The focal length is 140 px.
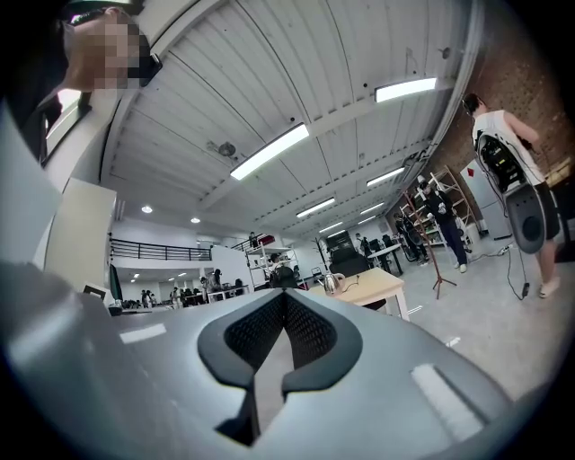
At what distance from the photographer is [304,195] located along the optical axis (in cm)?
242.7

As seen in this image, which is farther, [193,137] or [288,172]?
[288,172]

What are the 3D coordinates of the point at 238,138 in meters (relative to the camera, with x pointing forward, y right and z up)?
(1.097, -0.456, 0.846)

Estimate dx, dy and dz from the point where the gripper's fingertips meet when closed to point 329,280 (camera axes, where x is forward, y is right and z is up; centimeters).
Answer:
(66.9, 26.4, -26.4)

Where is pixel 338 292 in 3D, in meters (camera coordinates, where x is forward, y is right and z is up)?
(0.747, 0.309, -0.385)

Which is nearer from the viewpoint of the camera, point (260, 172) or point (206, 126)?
point (206, 126)

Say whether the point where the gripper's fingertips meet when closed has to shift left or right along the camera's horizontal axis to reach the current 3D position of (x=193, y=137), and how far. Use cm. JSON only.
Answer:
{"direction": "left", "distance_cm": 81.2}

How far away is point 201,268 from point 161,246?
5.924 feet

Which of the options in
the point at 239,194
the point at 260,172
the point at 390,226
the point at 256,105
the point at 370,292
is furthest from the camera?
the point at 390,226

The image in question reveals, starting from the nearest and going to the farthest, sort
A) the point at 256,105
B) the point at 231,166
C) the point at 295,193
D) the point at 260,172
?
the point at 256,105 → the point at 231,166 → the point at 260,172 → the point at 295,193

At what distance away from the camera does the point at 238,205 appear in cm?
212.3

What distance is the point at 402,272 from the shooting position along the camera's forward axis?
202.4 cm

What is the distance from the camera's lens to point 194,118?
0.773 meters

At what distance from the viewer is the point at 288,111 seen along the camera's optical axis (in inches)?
38.36

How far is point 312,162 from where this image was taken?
167.8 centimetres

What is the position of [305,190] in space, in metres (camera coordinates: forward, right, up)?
(2.276, 0.324, 0.670)

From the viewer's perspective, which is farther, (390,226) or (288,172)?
(390,226)

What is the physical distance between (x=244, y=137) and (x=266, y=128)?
0.732 feet

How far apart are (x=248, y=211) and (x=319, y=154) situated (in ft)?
4.997

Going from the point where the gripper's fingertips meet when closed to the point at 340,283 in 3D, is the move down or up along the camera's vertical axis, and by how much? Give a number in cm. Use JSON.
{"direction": "down", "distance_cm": 28.2}

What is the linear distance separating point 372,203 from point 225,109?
3.952 metres

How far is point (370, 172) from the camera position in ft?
6.591

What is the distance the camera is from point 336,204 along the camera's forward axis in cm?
314.3

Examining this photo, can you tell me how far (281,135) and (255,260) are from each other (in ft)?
6.838

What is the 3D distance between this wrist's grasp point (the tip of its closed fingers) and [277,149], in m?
1.185

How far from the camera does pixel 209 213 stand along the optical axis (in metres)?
1.888

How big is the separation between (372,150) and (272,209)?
6.533ft
